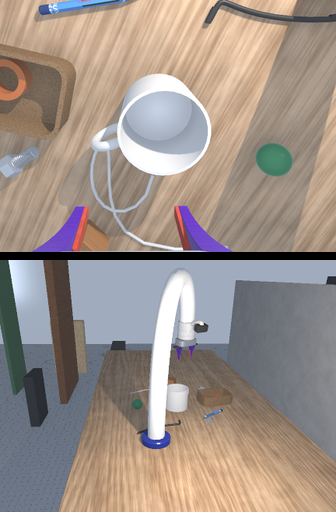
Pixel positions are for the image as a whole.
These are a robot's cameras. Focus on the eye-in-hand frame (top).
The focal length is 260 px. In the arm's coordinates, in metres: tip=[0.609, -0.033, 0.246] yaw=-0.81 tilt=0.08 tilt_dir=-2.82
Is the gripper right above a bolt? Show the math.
Bolt: pixel (17, 161)
Where the gripper would land: (136, 105)
Error right in the image ≈ -0.150 m
Error up in the image ≈ -0.069 m
Image right, in the arm's axes = (cos(yaw), sin(yaw)) = (cos(-0.81), sin(-0.81)) = (0.689, -0.724)
Image up, in the arm's axes = (-sin(yaw), cos(yaw)) = (0.724, 0.689)
Move = error right × image right + error up × image up = -0.150 × (0.689, -0.724) + (-0.069) × (0.724, 0.689) = (-0.153, 0.061) m
New position = tip + move = (0.609, -0.033) + (-0.153, 0.061) = (0.456, 0.028) m
Length of the move = √((-0.153)² + 0.061²) = 0.165 m
Lined up (within 0.02 m)? 0.165 ≥ 0.02, so no
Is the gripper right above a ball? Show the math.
Ball: pixel (274, 159)
Where the gripper would land: (136, 105)
Error right in the image ≈ 0.158 m
Error up in the image ≈ -0.055 m
Image right, in the arm's axes = (cos(yaw), sin(yaw)) = (cos(-0.81), sin(-0.81)) = (0.689, -0.724)
Image up, in the arm's axes = (-sin(yaw), cos(yaw)) = (0.724, 0.689)
Move = error right × image right + error up × image up = 0.158 × (0.689, -0.724) + (-0.055) × (0.724, 0.689) = (0.069, -0.152) m
New position = tip + move = (0.609, -0.033) + (0.069, -0.152) = (0.678, -0.185) m
Length of the move = √(0.069² + (-0.152)²) = 0.167 m
Lined up (within 0.02 m)? 0.167 ≥ 0.02, so no
